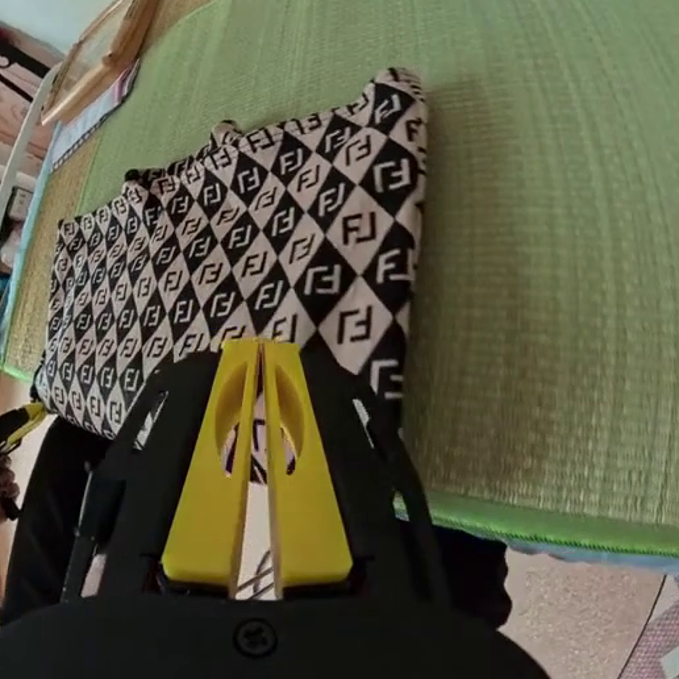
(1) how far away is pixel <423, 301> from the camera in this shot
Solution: 28.4 centimetres
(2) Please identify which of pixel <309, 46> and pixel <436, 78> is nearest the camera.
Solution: pixel <436, 78>
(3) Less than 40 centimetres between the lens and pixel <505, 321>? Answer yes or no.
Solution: yes
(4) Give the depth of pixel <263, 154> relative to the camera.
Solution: 36.0 centimetres
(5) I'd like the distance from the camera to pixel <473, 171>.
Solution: 28.4 centimetres
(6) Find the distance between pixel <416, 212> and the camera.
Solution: 26.2 centimetres
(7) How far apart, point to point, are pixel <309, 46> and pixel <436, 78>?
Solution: 19.6 centimetres
